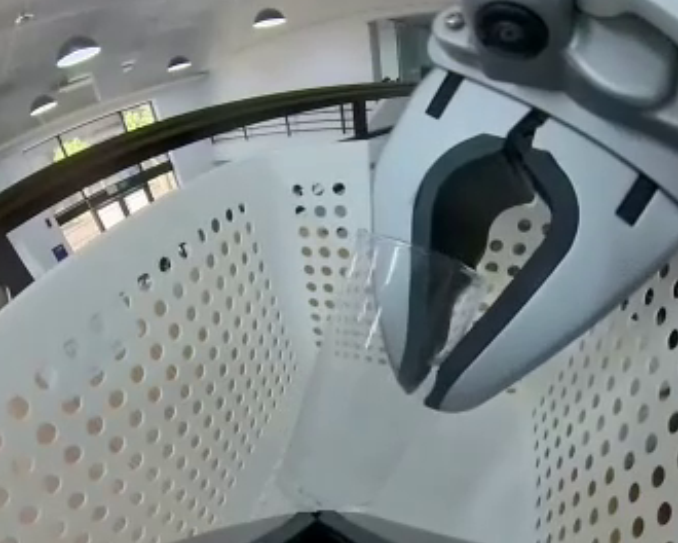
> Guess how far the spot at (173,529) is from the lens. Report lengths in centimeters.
15.3 centimeters
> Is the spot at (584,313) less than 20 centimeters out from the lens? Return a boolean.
true
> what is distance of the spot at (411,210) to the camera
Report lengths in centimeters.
11.7 centimeters
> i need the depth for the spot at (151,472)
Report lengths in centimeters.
14.7 centimeters
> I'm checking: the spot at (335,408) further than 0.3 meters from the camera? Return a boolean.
false
